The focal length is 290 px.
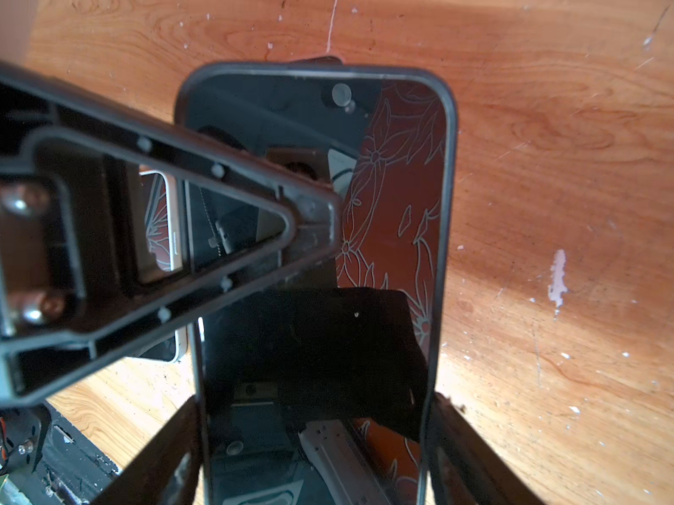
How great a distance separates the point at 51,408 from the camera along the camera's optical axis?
0.296m

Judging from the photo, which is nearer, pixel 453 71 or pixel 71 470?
pixel 453 71

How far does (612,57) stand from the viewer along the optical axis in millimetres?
153

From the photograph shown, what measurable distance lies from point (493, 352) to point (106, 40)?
15.48 inches

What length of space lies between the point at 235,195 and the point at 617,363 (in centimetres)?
20.3

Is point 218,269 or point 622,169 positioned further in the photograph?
point 622,169

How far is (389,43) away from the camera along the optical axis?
0.180 metres

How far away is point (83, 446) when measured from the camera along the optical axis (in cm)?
28.1

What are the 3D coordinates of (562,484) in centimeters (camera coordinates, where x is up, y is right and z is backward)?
(-11.9, 12.2, -17.0)

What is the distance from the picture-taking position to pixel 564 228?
16.3cm

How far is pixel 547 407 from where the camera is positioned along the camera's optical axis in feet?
0.556

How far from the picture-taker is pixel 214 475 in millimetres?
96

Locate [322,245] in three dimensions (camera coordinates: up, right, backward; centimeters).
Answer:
(0.2, -0.5, -7.9)

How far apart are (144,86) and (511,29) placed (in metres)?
0.276

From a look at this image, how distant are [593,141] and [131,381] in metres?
0.378

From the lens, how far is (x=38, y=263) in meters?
0.057

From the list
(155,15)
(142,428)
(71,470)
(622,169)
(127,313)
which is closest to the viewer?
(127,313)
